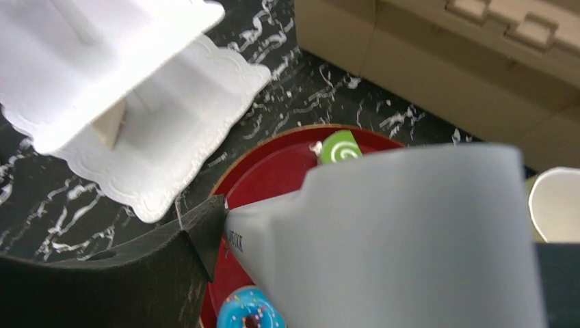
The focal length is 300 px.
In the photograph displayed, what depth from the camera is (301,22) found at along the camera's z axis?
0.380 m

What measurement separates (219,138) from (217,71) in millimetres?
110

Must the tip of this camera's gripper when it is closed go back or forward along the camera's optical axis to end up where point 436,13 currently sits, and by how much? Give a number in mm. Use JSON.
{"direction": "forward", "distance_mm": 95}

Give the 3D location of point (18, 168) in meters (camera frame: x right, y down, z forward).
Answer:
(-0.350, 0.002, 0.376)

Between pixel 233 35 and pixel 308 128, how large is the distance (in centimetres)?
20.7

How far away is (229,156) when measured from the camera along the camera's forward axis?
37.8cm

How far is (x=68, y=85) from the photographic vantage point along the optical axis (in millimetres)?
260

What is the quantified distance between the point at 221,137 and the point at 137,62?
13.3 centimetres

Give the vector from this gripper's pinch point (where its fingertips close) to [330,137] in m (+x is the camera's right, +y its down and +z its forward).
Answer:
(0.053, -0.051, 0.194)

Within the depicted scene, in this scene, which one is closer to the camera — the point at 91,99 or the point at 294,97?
the point at 91,99

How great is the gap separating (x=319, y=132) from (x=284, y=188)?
81mm

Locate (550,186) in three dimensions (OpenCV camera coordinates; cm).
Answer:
(22.0, 1.7, 24.9)

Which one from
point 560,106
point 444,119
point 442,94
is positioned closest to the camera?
point 560,106

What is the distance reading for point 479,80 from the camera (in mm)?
297

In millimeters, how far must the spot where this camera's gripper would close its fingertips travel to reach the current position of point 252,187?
213

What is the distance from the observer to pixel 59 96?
0.254 m

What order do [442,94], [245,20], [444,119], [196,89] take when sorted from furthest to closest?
[245,20], [196,89], [444,119], [442,94]

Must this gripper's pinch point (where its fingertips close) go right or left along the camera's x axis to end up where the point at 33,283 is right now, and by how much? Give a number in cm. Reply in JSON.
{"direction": "left", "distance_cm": 1.9}

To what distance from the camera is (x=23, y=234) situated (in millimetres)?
347

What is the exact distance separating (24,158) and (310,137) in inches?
14.58

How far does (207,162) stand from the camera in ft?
1.232

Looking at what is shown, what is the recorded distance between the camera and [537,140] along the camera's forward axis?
0.316 m

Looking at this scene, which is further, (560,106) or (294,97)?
(294,97)

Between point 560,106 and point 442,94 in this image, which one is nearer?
point 560,106

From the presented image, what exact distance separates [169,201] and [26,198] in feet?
0.621

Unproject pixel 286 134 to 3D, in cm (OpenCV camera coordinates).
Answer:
(-0.4, -4.0, 35.9)

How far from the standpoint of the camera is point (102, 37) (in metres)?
0.277
